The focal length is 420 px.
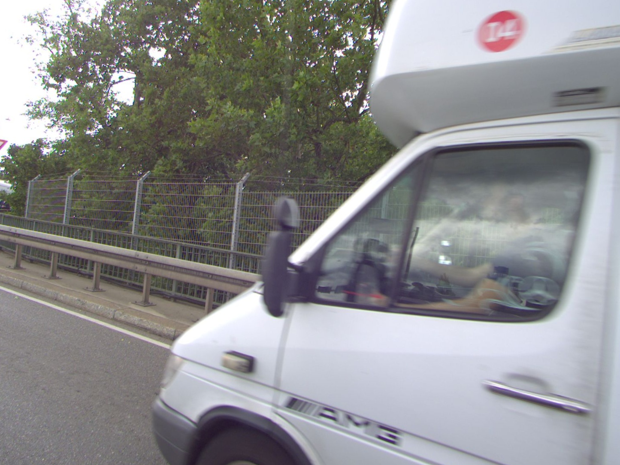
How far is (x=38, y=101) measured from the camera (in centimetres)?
1883

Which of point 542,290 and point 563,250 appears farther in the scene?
point 563,250

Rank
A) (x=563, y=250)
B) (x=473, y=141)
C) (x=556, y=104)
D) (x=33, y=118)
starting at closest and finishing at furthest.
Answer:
(x=556, y=104), (x=473, y=141), (x=563, y=250), (x=33, y=118)

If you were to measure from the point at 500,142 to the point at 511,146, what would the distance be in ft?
0.47

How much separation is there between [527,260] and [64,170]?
1891 cm

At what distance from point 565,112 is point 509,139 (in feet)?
0.55

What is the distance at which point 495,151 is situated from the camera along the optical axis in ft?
5.05

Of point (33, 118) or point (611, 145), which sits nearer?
point (611, 145)

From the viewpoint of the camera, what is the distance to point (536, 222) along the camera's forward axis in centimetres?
161

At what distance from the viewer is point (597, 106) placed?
1.30 metres

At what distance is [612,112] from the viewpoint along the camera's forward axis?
4.33 feet

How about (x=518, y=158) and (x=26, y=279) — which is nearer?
(x=518, y=158)

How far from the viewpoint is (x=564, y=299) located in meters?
1.51

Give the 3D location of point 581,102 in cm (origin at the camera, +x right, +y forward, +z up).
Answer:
(80, 130, 37)

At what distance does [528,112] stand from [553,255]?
56 centimetres

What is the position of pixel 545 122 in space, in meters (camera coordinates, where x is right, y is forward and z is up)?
(0.74, 1.38, 0.33)

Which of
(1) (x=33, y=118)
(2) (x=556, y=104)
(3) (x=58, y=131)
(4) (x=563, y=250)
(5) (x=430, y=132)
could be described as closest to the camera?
(2) (x=556, y=104)

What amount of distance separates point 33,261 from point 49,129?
39.4 feet

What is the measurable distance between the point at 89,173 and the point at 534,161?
13.2 metres

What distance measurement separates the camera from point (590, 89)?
1264 millimetres

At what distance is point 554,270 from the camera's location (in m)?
1.50

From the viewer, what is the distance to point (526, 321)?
286 cm

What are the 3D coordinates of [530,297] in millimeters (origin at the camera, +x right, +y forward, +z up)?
(770, 1532, -218)
